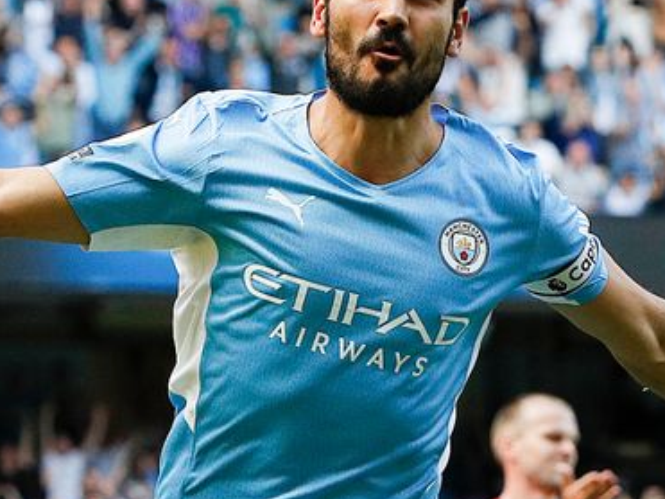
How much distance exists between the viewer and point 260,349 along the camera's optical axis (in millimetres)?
9922

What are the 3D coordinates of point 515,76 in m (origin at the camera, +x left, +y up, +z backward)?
(-1.50, 1.42, -37.32)

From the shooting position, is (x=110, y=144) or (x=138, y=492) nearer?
(x=110, y=144)

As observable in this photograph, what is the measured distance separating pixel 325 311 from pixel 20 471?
24.3 m

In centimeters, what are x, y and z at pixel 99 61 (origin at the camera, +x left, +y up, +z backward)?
(186, 149, -3625)

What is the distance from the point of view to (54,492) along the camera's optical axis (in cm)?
3374

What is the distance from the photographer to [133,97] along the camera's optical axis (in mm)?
35884

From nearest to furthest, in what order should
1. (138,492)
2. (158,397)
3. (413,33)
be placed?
1. (413,33)
2. (138,492)
3. (158,397)

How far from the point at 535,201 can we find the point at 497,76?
2673 cm

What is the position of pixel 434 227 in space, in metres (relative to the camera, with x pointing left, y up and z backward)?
(-0.23, 0.05, -10.09)

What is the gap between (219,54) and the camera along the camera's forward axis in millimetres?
37140

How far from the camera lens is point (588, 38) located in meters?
38.5

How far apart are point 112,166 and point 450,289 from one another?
82 centimetres

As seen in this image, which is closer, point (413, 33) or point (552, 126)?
point (413, 33)

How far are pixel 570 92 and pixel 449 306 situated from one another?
26.7m

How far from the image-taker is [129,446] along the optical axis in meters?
36.0

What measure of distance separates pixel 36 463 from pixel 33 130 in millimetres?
2593

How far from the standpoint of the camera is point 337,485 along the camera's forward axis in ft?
32.7

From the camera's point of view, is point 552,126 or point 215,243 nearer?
point 215,243

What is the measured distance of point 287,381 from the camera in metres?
9.87

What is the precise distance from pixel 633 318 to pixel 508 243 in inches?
27.2

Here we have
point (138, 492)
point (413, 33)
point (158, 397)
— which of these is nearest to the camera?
point (413, 33)

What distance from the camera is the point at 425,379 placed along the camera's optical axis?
33.1ft
